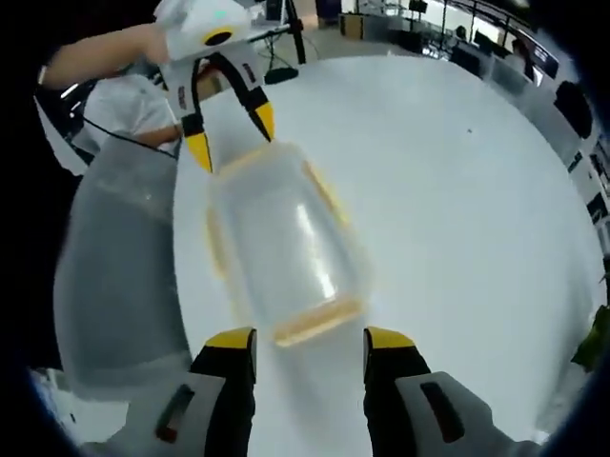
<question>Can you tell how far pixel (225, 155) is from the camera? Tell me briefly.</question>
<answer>Somewhere near 32.0 cm.</answer>
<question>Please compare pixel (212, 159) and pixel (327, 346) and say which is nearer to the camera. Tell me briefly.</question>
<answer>The nearer one is pixel (327, 346).</answer>
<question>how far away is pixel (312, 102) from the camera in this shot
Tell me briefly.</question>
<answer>I'd say 35.7 cm.</answer>
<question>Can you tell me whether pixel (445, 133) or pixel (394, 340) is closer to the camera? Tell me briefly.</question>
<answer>That would be pixel (394, 340).</answer>
